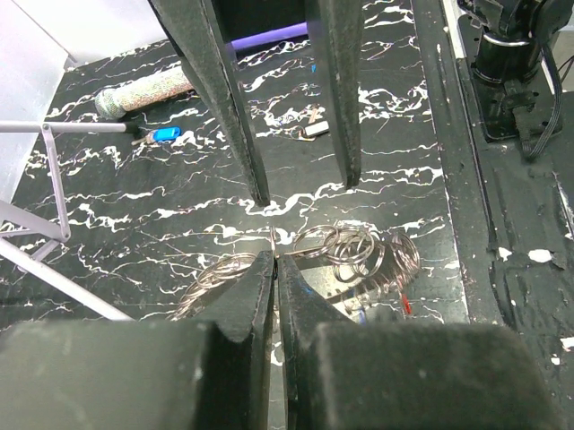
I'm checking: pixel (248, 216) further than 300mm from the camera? Yes.
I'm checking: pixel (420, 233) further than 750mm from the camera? No.
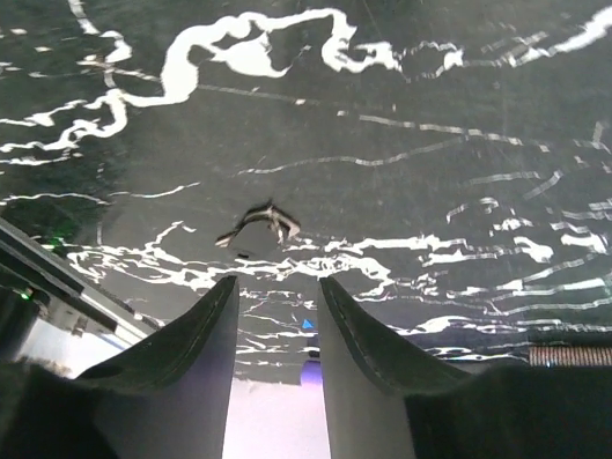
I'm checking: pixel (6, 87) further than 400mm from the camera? No.
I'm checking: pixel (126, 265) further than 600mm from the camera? No.
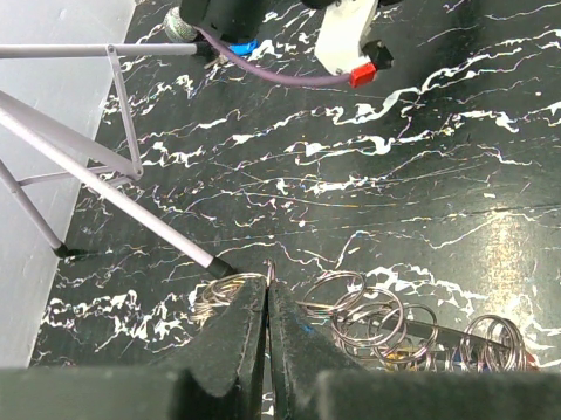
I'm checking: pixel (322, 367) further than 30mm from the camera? Yes.
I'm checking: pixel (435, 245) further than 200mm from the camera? Yes.
